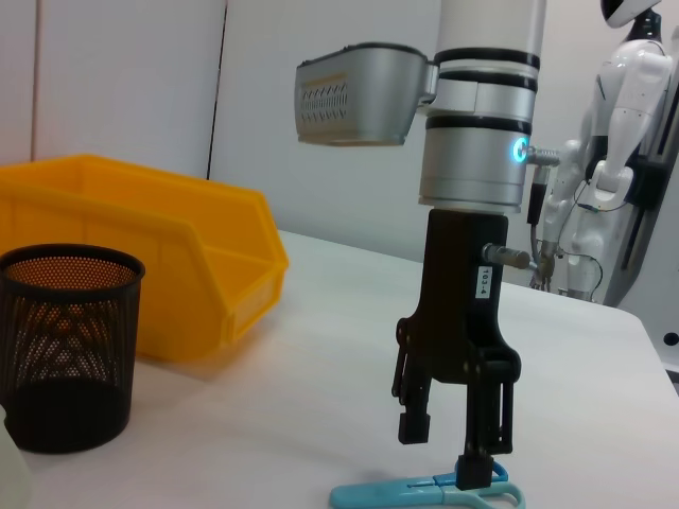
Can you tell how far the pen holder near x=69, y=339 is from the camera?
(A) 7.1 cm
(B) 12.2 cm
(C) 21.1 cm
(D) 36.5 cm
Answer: (D)
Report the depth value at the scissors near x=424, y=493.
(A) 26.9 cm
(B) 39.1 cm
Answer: (B)
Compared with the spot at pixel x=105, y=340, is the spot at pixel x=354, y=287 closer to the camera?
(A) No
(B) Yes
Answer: (A)
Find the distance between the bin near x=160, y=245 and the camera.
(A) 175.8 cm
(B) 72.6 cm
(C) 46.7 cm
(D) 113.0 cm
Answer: (C)
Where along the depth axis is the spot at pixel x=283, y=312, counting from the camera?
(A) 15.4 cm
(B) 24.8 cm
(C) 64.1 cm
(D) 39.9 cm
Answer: (C)
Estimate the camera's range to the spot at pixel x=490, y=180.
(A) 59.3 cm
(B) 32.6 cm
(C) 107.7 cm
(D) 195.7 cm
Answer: (B)
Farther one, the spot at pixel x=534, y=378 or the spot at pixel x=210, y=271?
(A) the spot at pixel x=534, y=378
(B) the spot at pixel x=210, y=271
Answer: (A)
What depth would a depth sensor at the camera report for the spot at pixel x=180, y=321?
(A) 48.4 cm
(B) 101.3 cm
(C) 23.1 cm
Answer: (A)
